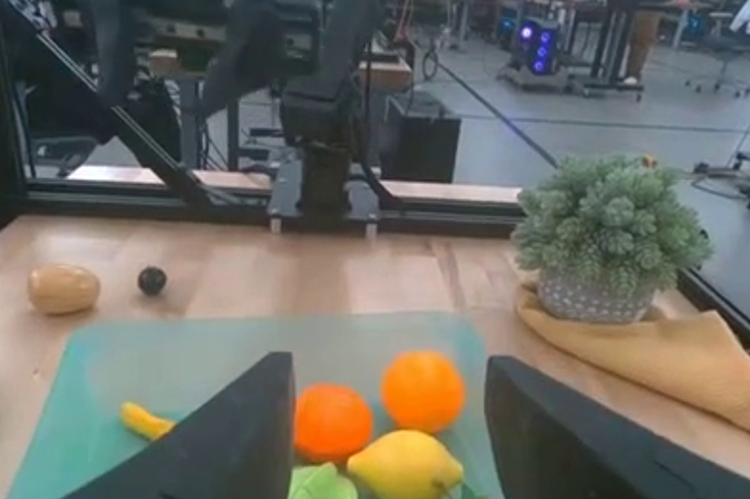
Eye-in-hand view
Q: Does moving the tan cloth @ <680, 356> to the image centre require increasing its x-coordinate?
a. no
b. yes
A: a.
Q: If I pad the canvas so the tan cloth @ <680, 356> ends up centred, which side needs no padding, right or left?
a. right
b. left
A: b.
